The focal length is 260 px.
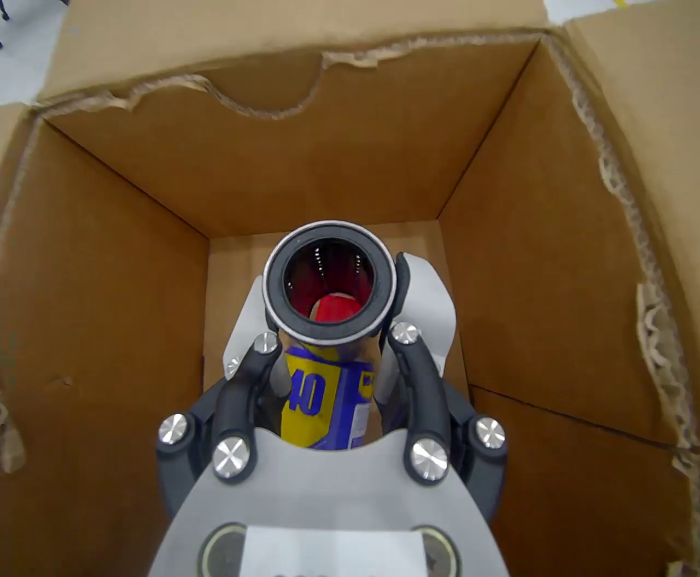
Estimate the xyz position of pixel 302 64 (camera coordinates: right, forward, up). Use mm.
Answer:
(-16, 104, 89)

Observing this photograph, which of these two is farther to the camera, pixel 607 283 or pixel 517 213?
pixel 517 213

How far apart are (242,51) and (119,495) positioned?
222mm

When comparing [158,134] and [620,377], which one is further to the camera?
[158,134]

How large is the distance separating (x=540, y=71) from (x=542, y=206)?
5.5cm

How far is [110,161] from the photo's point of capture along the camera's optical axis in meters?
0.142

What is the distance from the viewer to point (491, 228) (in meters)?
0.157

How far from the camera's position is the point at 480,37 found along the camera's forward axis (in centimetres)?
9.5

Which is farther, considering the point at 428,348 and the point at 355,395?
the point at 355,395

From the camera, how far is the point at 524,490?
0.154 m

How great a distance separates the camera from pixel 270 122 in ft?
0.428

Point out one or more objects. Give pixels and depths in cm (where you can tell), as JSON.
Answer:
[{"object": "spray can", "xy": [327, 399], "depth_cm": 13.6}, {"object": "tube", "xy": [384, 284], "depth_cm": 10.1}, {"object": "smooth red plastic cap", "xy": [334, 308]}, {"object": "box", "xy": [356, 164], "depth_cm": 16.3}]

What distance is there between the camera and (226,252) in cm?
24.6

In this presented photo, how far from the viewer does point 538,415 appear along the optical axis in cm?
14.1

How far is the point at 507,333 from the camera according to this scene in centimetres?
16.1

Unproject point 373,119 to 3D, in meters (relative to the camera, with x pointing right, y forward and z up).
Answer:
(0.017, 0.132, 0.082)

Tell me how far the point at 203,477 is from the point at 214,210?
0.192 m

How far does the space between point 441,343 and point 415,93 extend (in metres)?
0.112
